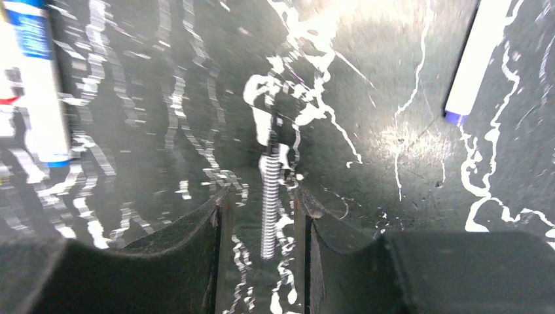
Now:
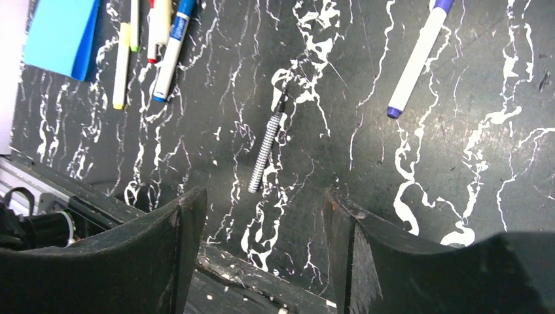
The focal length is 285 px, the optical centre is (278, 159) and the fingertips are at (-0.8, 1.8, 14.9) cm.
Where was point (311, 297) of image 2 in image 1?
out of view
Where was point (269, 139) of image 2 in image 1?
[271, 185]
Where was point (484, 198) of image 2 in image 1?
out of view
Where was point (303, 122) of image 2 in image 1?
[316, 150]
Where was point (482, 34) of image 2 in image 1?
out of view
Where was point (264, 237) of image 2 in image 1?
[301, 297]
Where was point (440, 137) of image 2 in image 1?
[523, 136]
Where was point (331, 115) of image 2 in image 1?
[358, 133]
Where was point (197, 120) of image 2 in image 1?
[141, 177]
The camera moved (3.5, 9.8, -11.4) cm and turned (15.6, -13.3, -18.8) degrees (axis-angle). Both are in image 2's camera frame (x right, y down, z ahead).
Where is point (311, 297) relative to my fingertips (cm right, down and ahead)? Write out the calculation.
In image 1: out of view, so can't triangulate
Depth ≈ 28.2 cm
Right of the camera = (x − centre x) × depth ÷ focal length = (311 − 278) × 28.2 ÷ 285 = 3.3 cm
Down from the camera = (y − centre y) × depth ÷ focal length = (297 − 159) × 28.2 ÷ 285 = 13.7 cm
Offset = (right, down, depth) − fingertips = (3.3, 13.7, 28.2) − (-0.8, 1.8, 14.9) = (4.1, 11.9, 13.3) cm
If I closed now, would that point be between the fingertips? no
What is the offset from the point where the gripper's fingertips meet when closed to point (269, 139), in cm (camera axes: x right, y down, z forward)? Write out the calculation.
In image 1: (271, 185)
Lens distortion: small
Without the rotation = (271, 185) rotated by (-15.6, 13.3, 18.8) degrees = (317, 275)
Parallax in y = 275 − 139 = 136 px
Pixels from centre = 275 − 159 = 116 px
Depth = (focal length × move down − pixels from centre × move ahead) ÷ parallax = (285 × 9.8 − 116 × (-11.4)) ÷ 136 = (2793 − (-1322.4)) ÷ 136 = 4115.4 ÷ 136 = 30.3 cm
Right of the camera = (x − centre x) × depth ÷ focal length = (269 − 278) × 30.3 ÷ 285 = -1.0 cm
Down from the camera = (y − centre y) × depth ÷ focal length = (139 − 159) × 30.3 ÷ 285 = -2.1 cm
Offset = (right, down, depth) − fingertips = (-1.0, -2.1, 30.3) − (-0.8, 1.8, 14.9) = (-0.2, -3.9, 15.4) cm
If I closed now, would that point be between the fingertips? no
